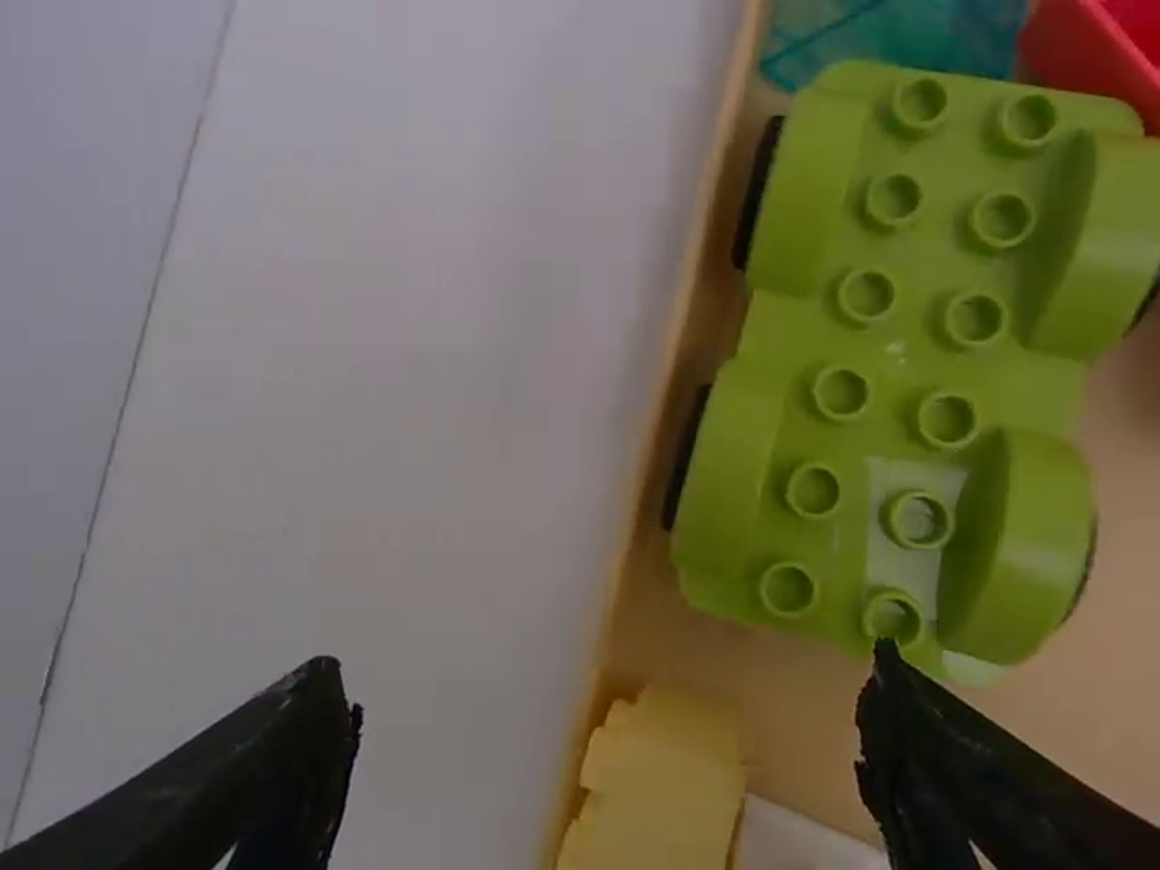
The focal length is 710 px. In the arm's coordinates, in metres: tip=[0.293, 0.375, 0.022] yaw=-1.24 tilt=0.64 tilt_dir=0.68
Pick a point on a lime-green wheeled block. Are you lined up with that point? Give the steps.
Lime-green wheeled block: at (956, 245)
Going straight down, the gripper lands at: (656, 648)
Error right in the picture ≈ 0.054 m
Error up in the picture ≈ 0.068 m
Picture right, in the arm's axes = (cos(yaw), sin(yaw)) = (cos(-1.24), sin(-1.24)) = (0.325, -0.946)
Picture up, in the arm's axes = (-sin(yaw), cos(yaw)) = (0.946, 0.325)
Move = error right * picture right + error up * picture up = 0.054 * (0.325, -0.946) + 0.068 * (0.946, 0.325) = (0.082, -0.029) m
Goal = tip + move = (0.293, 0.375) + (0.082, -0.029) = (0.375, 0.346) m
Distance to move = sqrt(0.082^2 + (-0.029)^2) = 0.087 m
Lined up (within 0.02 m)? 0.087 >= 0.02, so no
